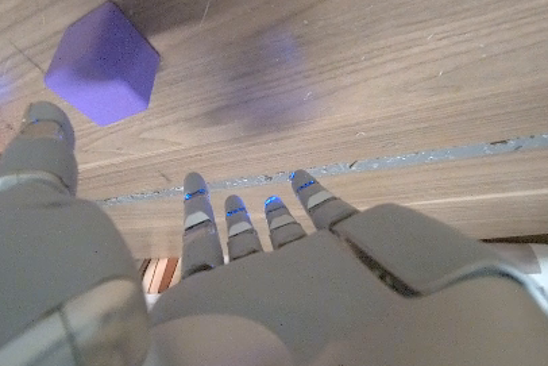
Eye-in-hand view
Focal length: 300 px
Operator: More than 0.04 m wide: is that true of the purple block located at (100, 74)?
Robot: Yes.
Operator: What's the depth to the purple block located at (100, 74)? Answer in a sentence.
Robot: The range from the camera to the purple block located at (100, 74) is 15.5 cm.
